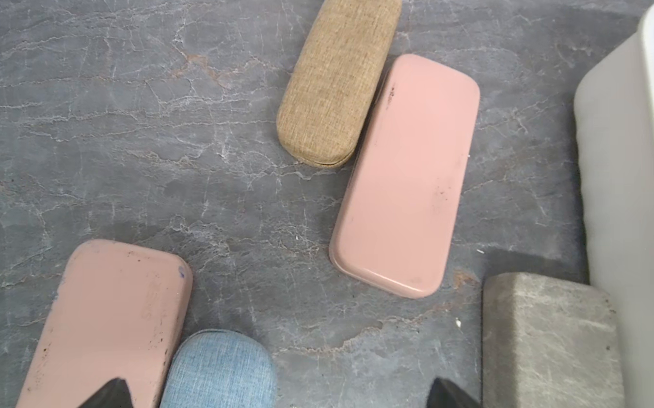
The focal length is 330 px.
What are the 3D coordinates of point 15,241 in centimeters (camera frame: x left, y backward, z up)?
(20.4, -18.6, -2.3)

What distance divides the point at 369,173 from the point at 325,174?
0.128 ft

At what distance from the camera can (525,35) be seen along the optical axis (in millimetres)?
328

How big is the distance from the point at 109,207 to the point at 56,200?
0.036m

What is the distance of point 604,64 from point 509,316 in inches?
7.76

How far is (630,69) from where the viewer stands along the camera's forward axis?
0.825 feet

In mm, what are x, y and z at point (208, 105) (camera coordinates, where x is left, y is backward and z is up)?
(92, -242, 71)

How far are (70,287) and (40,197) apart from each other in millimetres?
78

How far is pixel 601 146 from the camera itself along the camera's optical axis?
0.269 meters

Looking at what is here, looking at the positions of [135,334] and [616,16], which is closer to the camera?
[135,334]

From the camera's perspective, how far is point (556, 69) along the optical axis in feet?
1.063

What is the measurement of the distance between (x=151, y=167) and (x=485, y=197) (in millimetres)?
253

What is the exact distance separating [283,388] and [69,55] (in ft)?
0.911

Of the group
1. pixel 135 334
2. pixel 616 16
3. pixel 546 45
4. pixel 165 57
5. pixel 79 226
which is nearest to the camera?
pixel 135 334

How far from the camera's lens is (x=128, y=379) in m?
0.159

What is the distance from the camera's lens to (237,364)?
171 mm

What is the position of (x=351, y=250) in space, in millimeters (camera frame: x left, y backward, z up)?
(-13, -207, -27)

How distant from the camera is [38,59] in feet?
0.725

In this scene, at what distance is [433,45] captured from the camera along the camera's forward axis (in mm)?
304

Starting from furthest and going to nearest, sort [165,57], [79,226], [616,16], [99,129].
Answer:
[616,16], [165,57], [99,129], [79,226]

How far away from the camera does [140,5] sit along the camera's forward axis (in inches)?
9.93

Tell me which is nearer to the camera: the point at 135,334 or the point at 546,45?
the point at 135,334

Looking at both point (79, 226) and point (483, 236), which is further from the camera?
point (483, 236)
